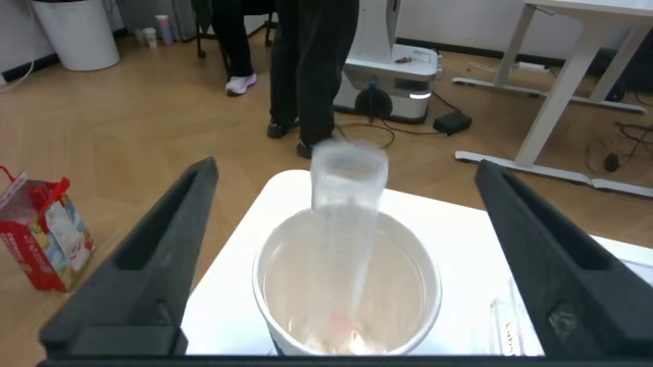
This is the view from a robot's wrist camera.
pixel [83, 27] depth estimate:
6.6ft
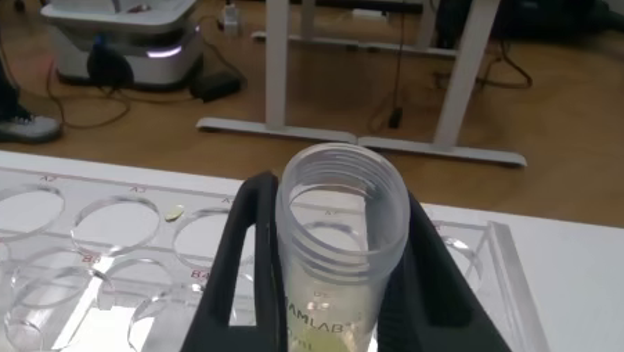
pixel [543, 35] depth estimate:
8.9ft
